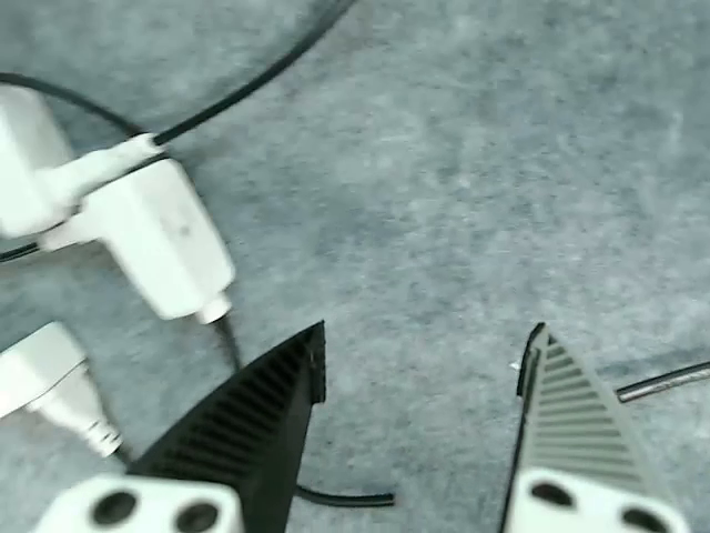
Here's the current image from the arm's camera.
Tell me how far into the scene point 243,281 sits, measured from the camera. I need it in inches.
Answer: 7.4 inches
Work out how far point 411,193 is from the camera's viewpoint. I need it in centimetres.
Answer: 16.8 centimetres
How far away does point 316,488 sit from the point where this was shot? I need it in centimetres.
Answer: 21.1 centimetres
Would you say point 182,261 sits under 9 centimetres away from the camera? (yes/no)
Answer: No
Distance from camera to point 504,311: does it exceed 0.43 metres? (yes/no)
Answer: No
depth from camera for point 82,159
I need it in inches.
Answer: 6.4 inches
